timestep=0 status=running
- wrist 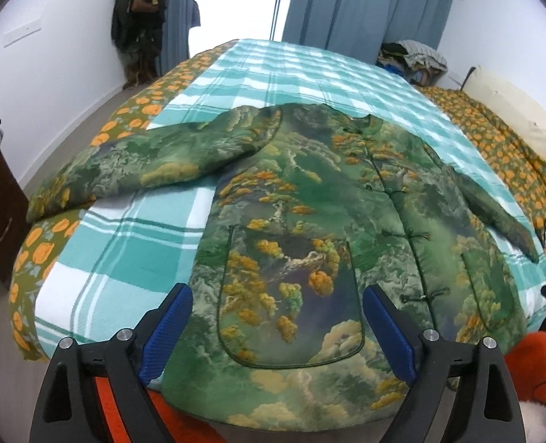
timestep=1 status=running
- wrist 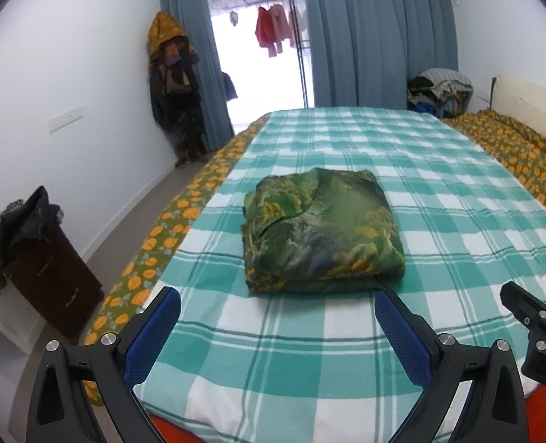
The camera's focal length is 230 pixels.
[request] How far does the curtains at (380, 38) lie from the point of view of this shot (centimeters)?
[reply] approx. 151.1 centimeters
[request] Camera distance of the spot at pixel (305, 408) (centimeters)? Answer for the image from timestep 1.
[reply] approx. 22.0 centimeters
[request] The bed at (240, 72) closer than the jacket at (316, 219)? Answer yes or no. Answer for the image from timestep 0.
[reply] no
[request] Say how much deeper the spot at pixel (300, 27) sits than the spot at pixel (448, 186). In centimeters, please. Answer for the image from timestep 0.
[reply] approx. 122.8 centimeters
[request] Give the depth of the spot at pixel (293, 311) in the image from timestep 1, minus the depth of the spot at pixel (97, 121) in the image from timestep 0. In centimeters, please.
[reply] -109.2 centimeters
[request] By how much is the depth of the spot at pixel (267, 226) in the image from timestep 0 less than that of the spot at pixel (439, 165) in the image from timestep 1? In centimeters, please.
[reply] 41.2 centimeters
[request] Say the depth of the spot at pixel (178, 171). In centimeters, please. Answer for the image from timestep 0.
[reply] approx. 29.1 centimeters
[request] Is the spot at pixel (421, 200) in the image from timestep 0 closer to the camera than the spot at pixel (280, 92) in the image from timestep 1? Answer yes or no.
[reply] yes
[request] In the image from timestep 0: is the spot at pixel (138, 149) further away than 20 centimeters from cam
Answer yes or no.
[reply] yes
